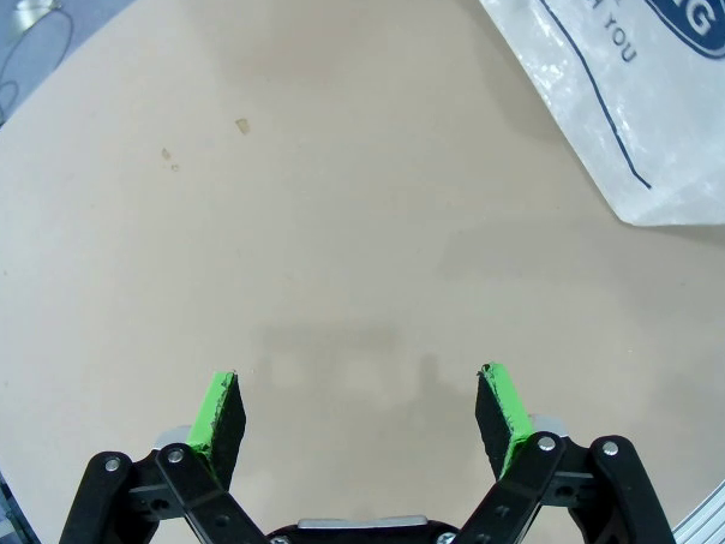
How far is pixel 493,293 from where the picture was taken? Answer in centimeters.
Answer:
about 24.5 cm
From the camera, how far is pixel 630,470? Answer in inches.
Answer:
about 3.2 in
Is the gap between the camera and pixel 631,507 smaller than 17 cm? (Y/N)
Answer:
Y
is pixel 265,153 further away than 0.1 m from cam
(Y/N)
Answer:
Y
